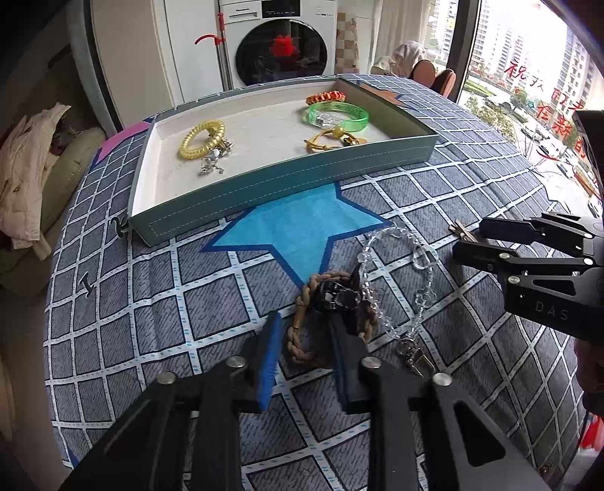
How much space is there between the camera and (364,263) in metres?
0.136

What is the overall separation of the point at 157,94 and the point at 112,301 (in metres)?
0.978

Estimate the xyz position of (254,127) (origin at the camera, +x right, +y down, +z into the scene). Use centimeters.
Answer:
(-6.0, -15.8, 24.6)

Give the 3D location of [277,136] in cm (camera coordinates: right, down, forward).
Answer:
(-3.0, -13.3, 22.9)

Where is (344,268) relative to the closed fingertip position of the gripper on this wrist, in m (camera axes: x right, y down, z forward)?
(0.026, -0.028, 0.017)

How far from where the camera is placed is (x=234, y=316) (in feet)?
0.430

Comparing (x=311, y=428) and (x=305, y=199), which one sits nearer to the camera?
(x=311, y=428)

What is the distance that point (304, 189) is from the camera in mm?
183

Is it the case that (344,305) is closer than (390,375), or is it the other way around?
(390,375)

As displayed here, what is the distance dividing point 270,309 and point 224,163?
15.4 cm

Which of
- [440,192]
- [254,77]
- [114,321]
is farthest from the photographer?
[254,77]

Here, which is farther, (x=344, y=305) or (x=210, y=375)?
(x=344, y=305)

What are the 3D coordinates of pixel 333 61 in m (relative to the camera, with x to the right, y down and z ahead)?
(0.169, -1.131, 0.980)

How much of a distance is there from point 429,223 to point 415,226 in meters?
0.015

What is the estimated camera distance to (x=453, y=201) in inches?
7.27

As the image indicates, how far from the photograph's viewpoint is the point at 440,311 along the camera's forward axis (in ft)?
0.427

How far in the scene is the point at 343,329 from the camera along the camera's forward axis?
0.103m

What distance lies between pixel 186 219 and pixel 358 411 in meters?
0.159

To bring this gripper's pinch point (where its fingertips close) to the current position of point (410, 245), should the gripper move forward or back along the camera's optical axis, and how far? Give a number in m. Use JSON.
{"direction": "forward", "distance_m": 0.028}

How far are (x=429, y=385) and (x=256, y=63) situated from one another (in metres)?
1.349

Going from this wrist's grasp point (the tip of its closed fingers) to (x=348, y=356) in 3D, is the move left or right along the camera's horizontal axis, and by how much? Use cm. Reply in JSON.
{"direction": "right", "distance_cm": 1.7}

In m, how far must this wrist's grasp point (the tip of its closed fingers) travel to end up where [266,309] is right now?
0.023

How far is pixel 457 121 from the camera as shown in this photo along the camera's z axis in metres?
0.300

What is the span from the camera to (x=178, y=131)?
258mm

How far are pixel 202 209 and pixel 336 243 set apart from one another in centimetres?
9.8

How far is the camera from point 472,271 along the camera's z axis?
0.144 metres

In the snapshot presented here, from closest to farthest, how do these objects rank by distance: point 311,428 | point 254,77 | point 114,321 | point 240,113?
point 311,428
point 114,321
point 240,113
point 254,77
